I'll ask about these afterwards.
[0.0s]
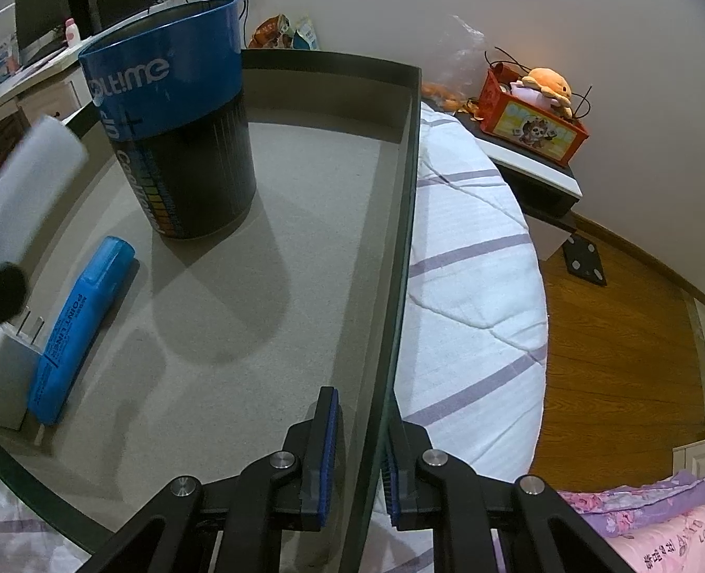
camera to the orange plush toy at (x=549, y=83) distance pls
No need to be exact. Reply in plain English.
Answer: About 0.70 metres.
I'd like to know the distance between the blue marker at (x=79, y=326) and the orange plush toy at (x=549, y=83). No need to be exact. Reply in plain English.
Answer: Roughly 1.14 metres in a straight line.
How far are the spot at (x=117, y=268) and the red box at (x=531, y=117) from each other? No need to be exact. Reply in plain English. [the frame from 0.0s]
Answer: ~1.05 metres
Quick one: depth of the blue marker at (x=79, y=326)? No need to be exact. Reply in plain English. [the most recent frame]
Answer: It's about 0.11 metres away.
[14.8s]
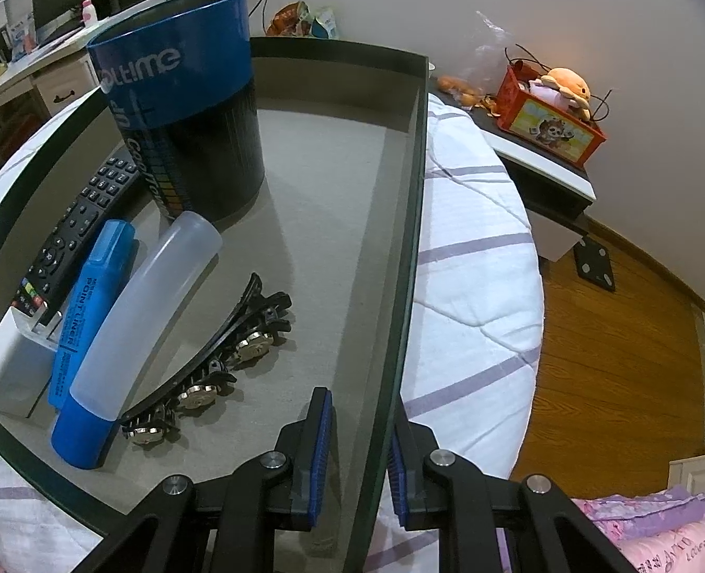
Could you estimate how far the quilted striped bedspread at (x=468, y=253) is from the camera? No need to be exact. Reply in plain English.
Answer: It's roughly 0.18 metres from the lens.
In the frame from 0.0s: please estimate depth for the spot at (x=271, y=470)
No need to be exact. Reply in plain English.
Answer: The spot at (x=271, y=470) sits about 0.07 metres away.
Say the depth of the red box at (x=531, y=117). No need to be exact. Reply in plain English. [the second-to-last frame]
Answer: About 0.77 metres from the camera.
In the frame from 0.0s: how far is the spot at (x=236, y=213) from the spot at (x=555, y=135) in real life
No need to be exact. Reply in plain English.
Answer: It's about 1.04 metres.
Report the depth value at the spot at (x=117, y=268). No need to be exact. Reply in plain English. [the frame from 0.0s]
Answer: Approximately 0.13 metres.
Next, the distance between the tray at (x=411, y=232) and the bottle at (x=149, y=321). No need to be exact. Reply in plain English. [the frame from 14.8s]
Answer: 0.11 metres
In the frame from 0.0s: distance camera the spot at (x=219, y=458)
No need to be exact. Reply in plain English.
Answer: The spot at (x=219, y=458) sits about 0.11 metres away.
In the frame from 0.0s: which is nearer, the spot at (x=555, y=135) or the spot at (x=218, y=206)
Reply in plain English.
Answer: Pretty sure it's the spot at (x=218, y=206).
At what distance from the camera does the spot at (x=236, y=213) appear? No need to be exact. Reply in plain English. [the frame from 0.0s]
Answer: 0.16 metres.
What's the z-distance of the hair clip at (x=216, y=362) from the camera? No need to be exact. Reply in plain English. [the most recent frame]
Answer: It's about 0.12 metres away.
